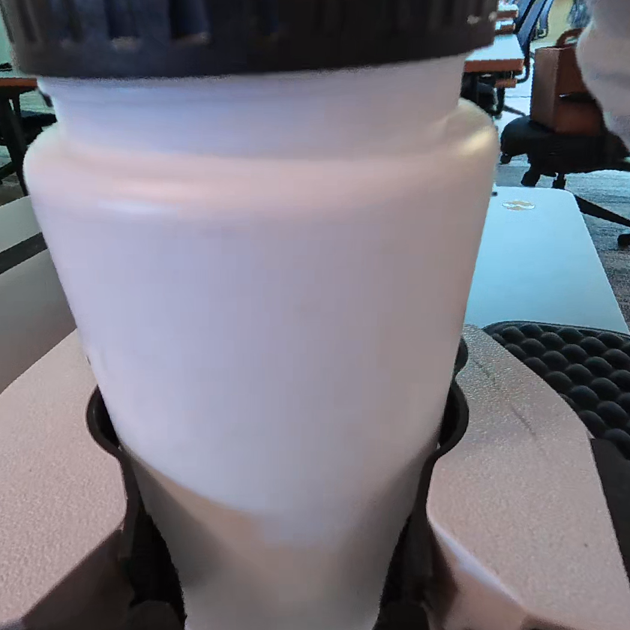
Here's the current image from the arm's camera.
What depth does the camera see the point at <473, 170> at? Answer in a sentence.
The camera is 63 millimeters from the point at <473, 170>.
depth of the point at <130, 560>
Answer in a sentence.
The point at <130, 560> sits about 65 millimeters away.
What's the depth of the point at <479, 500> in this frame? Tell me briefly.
Depth: 74 millimeters.
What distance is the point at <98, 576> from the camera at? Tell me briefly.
Depth: 61 millimeters.
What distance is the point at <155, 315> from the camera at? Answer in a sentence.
It's about 60 millimeters away.
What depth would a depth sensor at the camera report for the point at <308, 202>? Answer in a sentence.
The camera is 52 millimeters from the point at <308, 202>.
